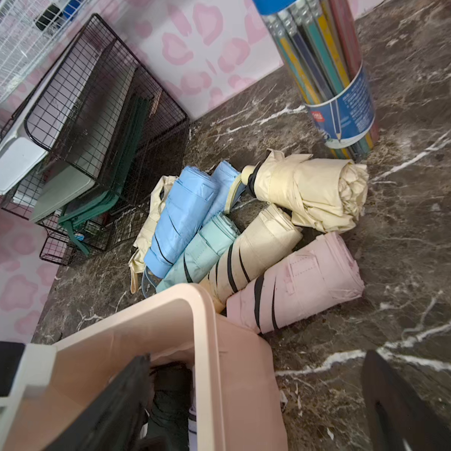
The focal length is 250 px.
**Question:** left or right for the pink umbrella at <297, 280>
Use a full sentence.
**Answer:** Horizontally, the pink umbrella at <297, 280> is offset from the gripper to the right.

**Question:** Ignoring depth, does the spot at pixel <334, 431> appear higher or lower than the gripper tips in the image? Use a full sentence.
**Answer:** The spot at pixel <334, 431> is lower in the image.

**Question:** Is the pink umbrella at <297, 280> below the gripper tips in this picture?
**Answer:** No.

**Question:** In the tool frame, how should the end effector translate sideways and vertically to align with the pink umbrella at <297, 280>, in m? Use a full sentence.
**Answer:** In gripper coordinates, pointing the fingers straight at the pink umbrella at <297, 280> calls for a shift of 0.050 m right and 0.071 m down.

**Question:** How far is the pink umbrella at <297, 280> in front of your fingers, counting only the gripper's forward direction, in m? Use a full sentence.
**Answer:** Measured along the approach axis, the fingertips are short of the pink umbrella at <297, 280> by 0.143 m.

